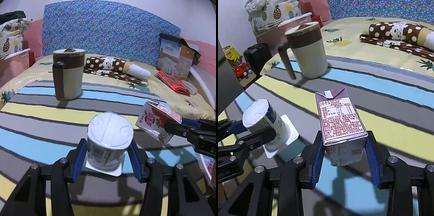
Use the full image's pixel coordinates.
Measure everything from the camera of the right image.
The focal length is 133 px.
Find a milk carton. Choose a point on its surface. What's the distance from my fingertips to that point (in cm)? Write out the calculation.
Where the fingertips would meet: at (343, 139), depth: about 12.9 cm
Milk carton: at (341, 126), depth: about 11.2 cm
Forward = object depth - fingertip depth = 11.2 - 12.9 = -1.7 cm
Right of the fingertips: about -0.2 cm
Down from the fingertips: about -1.6 cm
Straight-line distance = sqrt(forward^2 + right^2 + down^2) = sqrt((-1.7)^2 + (-0.2)^2 + (-1.6)^2) = 2.3 cm
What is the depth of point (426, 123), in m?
0.188
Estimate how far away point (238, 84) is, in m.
0.692
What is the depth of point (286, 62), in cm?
27.1
